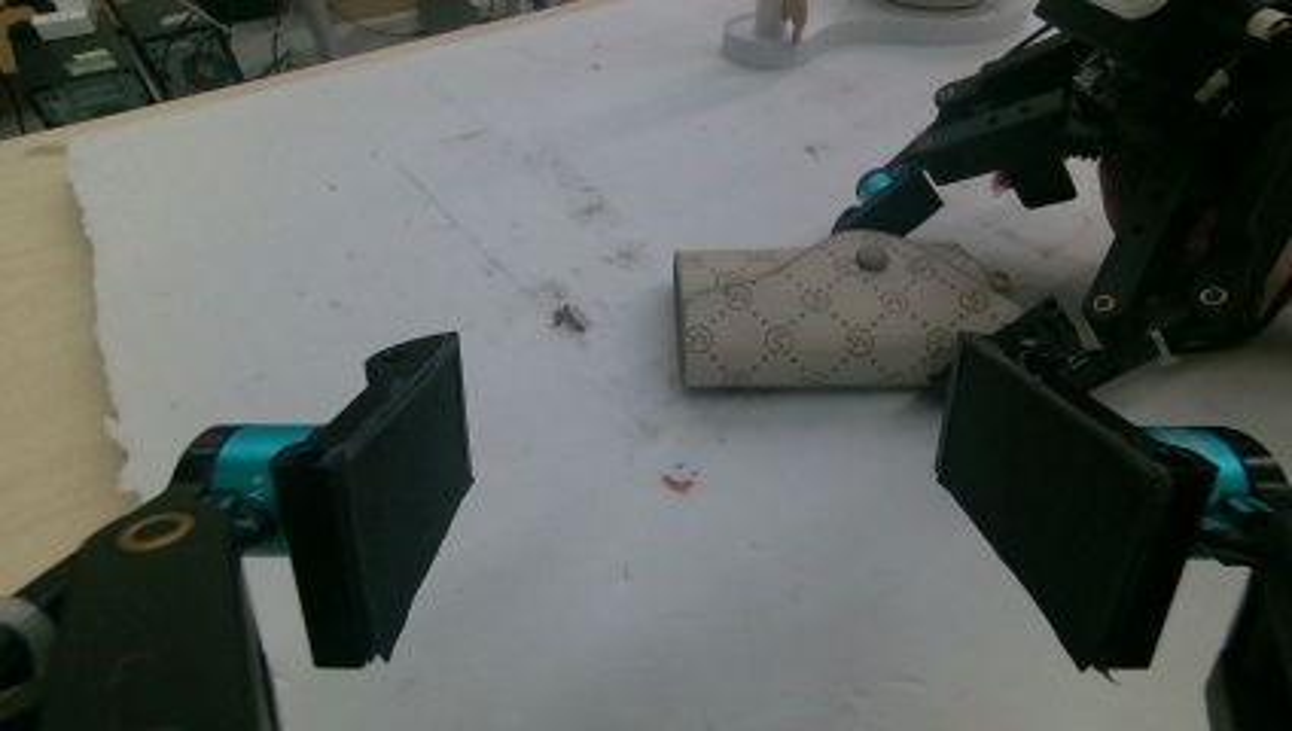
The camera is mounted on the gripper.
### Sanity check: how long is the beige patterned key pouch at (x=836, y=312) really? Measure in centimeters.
10.5 cm.

